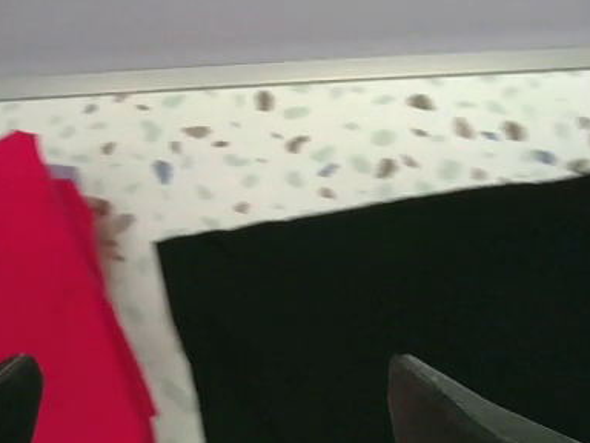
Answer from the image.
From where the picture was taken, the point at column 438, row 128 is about 50.1 cm away.
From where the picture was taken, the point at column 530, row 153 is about 49.7 cm away.
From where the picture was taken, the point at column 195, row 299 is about 42.9 cm away.
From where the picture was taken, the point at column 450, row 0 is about 48.1 cm away.
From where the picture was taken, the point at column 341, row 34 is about 50.0 cm away.
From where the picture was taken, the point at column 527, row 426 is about 9.8 cm away.
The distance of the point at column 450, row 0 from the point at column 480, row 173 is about 13.3 cm.
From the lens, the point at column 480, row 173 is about 48.7 cm away.
